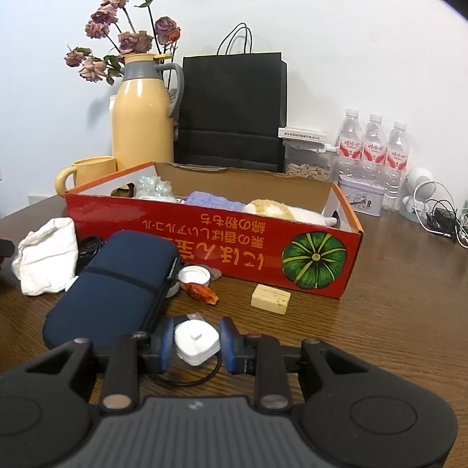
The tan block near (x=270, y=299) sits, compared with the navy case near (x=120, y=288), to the right in the photo.
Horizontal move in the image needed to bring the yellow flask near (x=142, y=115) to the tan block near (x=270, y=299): right.
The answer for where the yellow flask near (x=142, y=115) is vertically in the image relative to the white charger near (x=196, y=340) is up.
